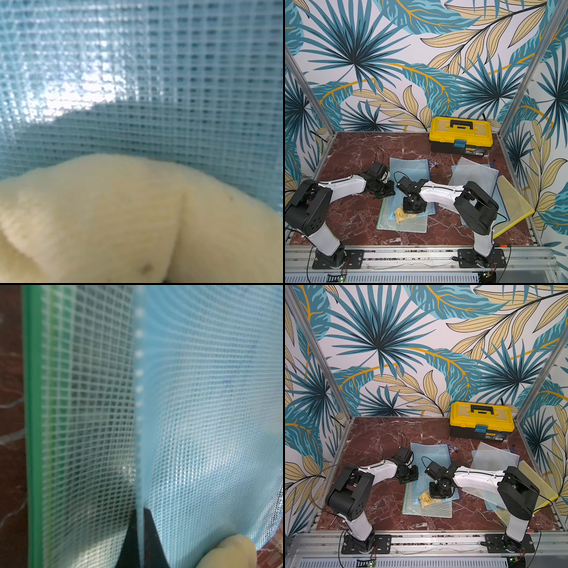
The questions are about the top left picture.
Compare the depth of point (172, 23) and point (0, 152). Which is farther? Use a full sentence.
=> Seen from the camera, of point (172, 23) and point (0, 152) the further one is point (0, 152).
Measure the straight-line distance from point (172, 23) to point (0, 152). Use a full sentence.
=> A string stretched from point (172, 23) to point (0, 152) would measure 7.2 centimetres.
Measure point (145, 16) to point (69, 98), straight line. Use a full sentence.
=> A string stretched from point (145, 16) to point (69, 98) would measure 3.1 centimetres.
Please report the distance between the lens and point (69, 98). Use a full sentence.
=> From where the picture was taken, point (69, 98) is about 7.8 centimetres away.
